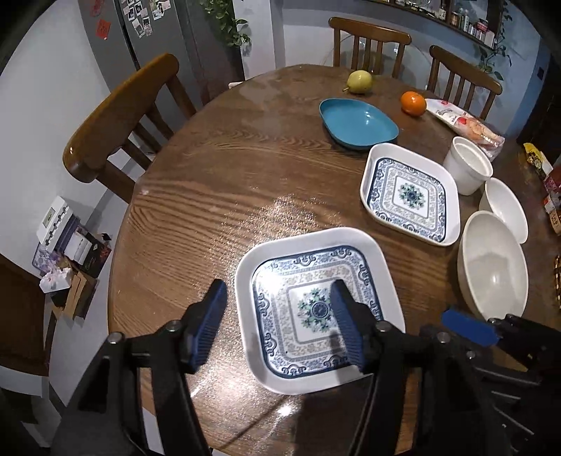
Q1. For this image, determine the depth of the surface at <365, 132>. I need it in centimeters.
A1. The surface at <365, 132> appears at a camera distance of 31.8cm.

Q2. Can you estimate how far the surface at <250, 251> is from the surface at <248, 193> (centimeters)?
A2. The direct distance between the surface at <248, 193> and the surface at <250, 251> works out to 9.1cm.

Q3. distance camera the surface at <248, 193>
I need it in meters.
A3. The range from the camera to the surface at <248, 193> is 0.270m.

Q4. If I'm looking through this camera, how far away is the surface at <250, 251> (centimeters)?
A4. In this image, the depth of the surface at <250, 251> is roughly 21.1cm.

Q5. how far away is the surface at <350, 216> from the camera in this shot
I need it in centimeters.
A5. From the lens, the surface at <350, 216> is about 24.5cm away.

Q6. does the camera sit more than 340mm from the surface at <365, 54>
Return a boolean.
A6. true

